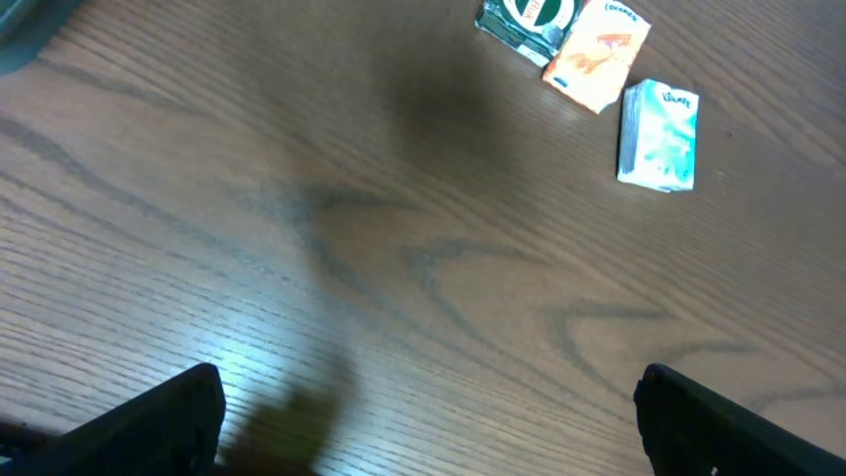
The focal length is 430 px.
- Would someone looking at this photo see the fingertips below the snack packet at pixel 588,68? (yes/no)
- Yes.
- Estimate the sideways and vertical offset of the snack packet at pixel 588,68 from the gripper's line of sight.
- 115 mm right / 48 mm up.
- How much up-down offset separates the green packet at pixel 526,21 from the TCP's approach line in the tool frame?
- 77 mm up.
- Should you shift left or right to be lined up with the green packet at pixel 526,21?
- Right.
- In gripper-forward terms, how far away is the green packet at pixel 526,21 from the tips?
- 254 mm.
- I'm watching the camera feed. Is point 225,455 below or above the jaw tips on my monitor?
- Below.
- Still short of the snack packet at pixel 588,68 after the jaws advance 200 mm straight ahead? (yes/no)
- Yes.
